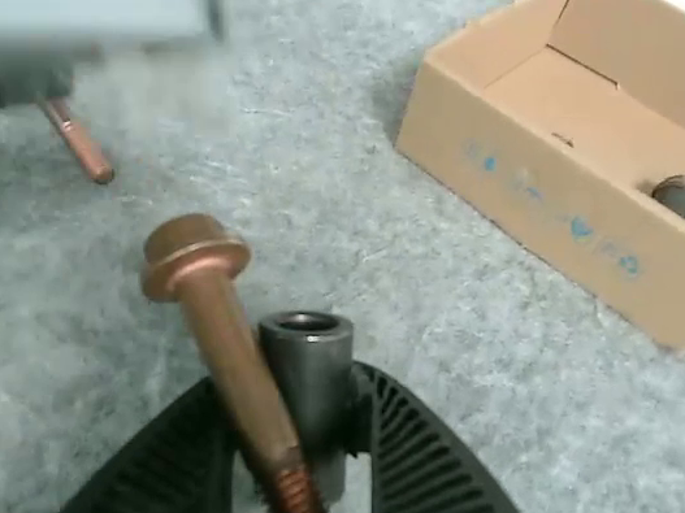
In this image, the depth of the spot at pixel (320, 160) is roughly 26.7cm.
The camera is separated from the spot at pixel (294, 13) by 33.9cm.
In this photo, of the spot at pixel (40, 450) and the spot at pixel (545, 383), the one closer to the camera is the spot at pixel (40, 450).
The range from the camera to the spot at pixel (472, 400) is 20.7cm.
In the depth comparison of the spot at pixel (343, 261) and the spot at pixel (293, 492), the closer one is the spot at pixel (293, 492).
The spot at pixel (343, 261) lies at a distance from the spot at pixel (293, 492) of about 13.9cm.
